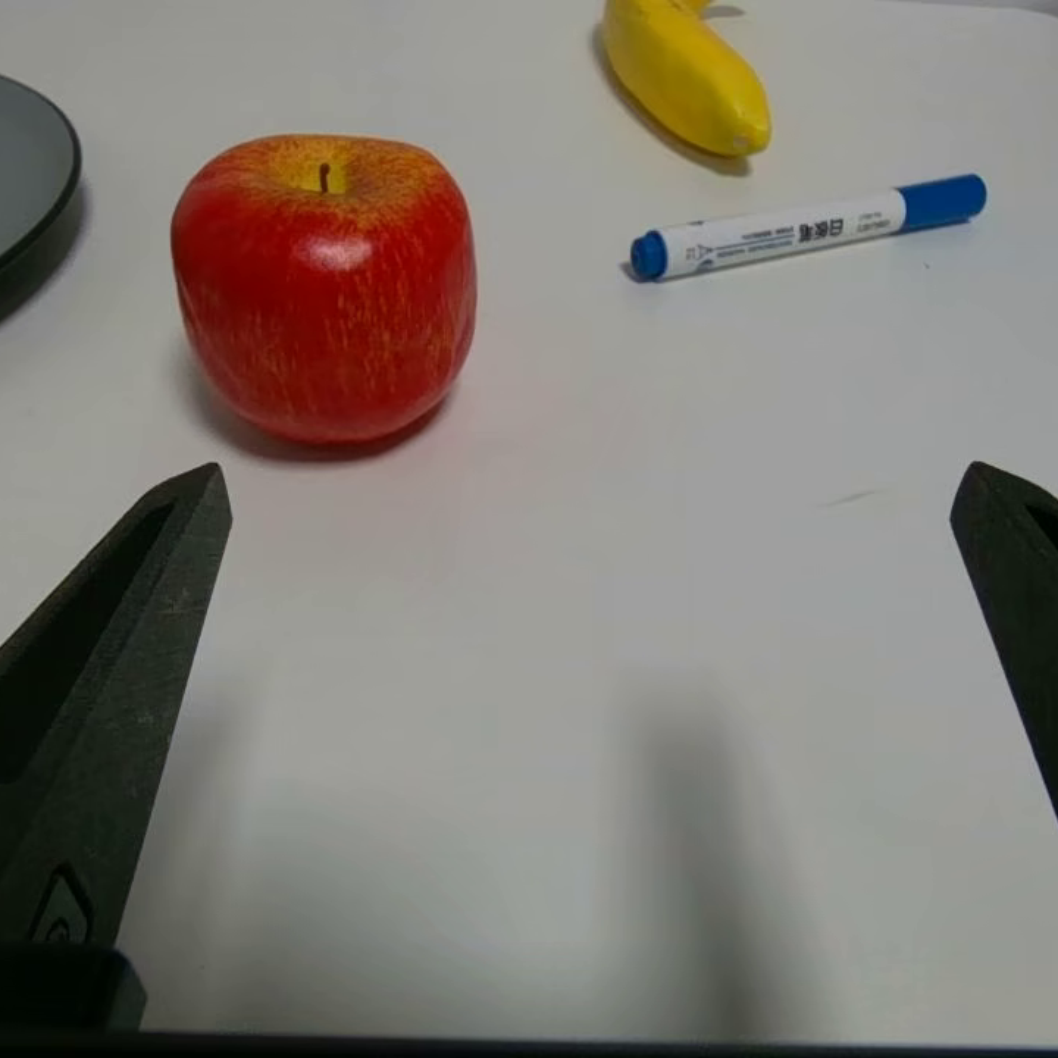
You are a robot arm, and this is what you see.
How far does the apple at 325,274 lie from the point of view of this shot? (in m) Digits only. 0.216
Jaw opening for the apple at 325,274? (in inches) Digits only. 2.9
